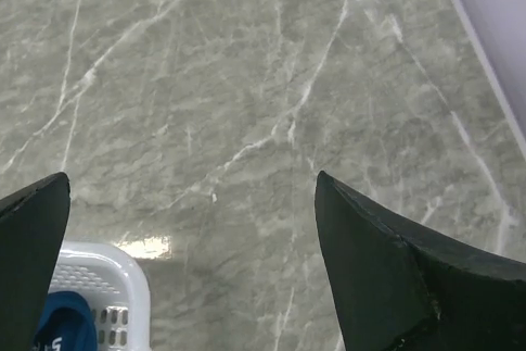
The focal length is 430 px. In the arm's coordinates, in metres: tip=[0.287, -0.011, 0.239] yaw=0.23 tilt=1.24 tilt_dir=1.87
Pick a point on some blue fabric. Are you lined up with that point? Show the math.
Blue fabric: at (64, 347)
Going straight down, the gripper lands at: (253, 247)
Error right in the picture ≈ -0.154 m
Error up in the picture ≈ -0.079 m
Picture right, in the arm's axes = (cos(yaw), sin(yaw)) = (cos(0.23), sin(0.23)) = (0.974, 0.228)
Picture up, in the arm's axes = (-sin(yaw), cos(yaw)) = (-0.228, 0.974)
Move = error right × picture right + error up × picture up = -0.154 × (0.974, 0.228) + (-0.079) × (-0.228, 0.974) = (-0.132, -0.112) m
New position = tip + move = (0.287, -0.011) + (-0.132, -0.112) = (0.155, -0.123) m
Distance to move = √((-0.132)² + (-0.112)²) = 0.173 m
Lined up (within 0.02 m)? 0.173 ≥ 0.02, so no
